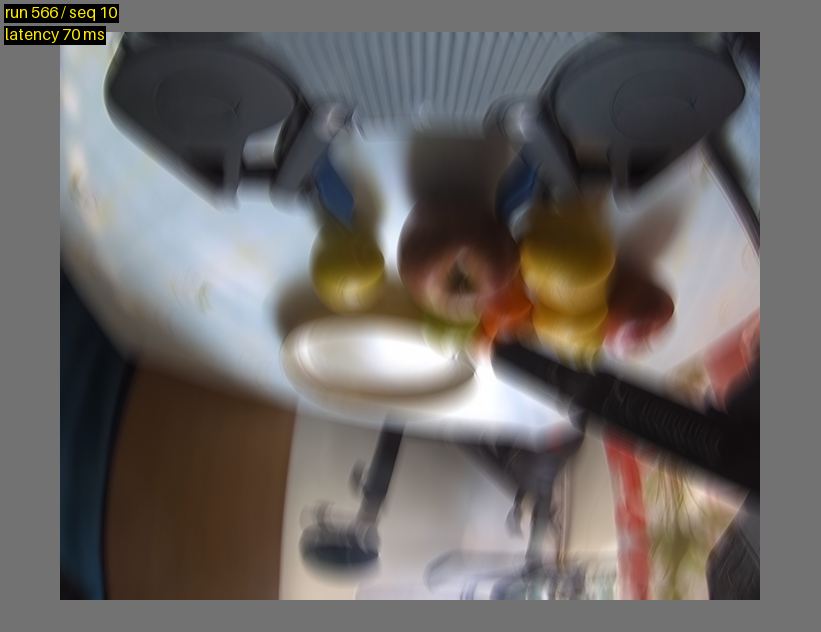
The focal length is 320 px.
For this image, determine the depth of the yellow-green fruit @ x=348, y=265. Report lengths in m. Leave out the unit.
0.178
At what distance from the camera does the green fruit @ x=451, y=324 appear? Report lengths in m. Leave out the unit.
0.223
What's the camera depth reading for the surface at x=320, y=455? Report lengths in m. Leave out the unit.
0.985
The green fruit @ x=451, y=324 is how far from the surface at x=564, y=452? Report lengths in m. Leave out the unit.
1.088
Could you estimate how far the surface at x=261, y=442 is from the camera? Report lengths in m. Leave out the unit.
0.442
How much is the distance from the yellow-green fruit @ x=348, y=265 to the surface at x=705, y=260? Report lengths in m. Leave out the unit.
0.302
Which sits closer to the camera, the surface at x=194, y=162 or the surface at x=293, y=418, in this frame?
surface at x=194, y=162
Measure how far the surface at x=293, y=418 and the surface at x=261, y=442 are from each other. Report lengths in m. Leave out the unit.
0.074
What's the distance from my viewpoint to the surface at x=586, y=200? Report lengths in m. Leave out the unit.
0.181
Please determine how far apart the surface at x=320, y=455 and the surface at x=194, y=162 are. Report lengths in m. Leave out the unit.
1.134
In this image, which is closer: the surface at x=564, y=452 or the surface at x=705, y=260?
surface at x=705, y=260
